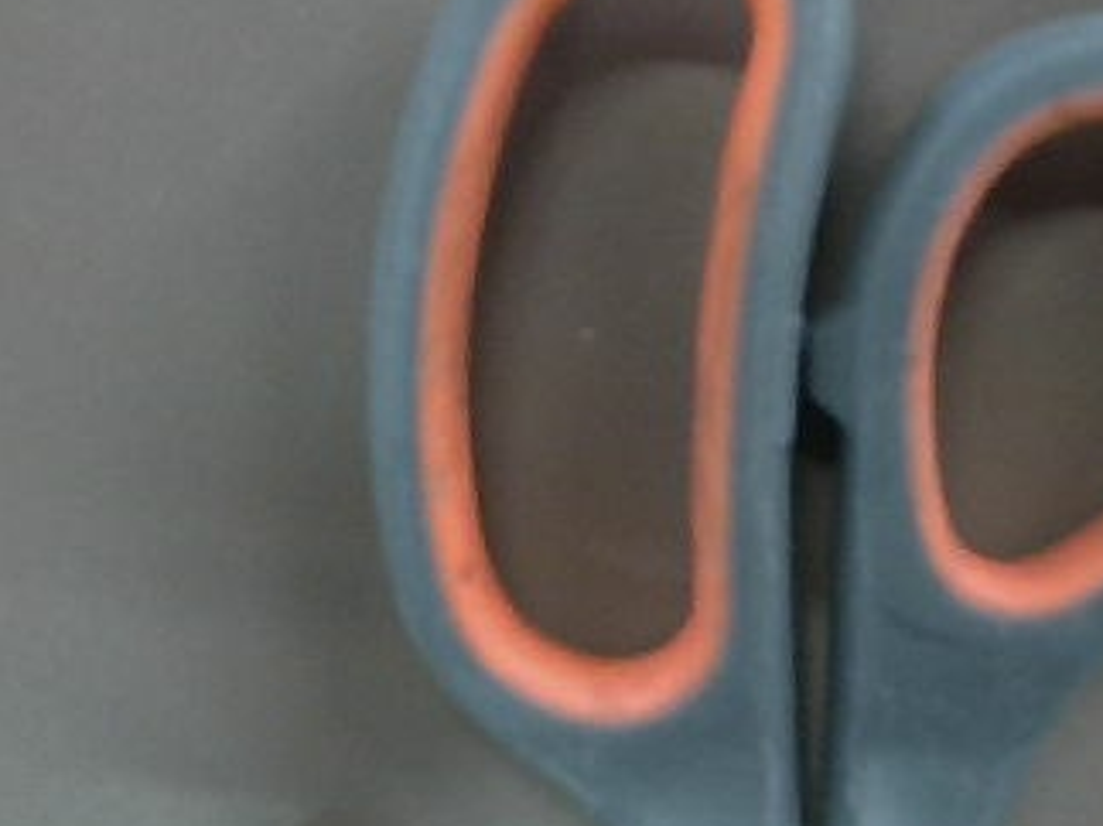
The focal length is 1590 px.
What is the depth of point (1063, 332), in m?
0.14
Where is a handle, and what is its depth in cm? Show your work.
Position in the image: (667, 738)
Edge pixels: (378, 465), (788, 487)
Size in the image = sqrt((788 - 378)^2 + (487 - 465)^2) = 411 px
True size: about 3.5 cm
Depth = focal length * true size / size in the image = 1590 * 3.5 / 411 = 13.5 cm
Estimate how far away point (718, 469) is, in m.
0.13
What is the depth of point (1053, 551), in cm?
13.6
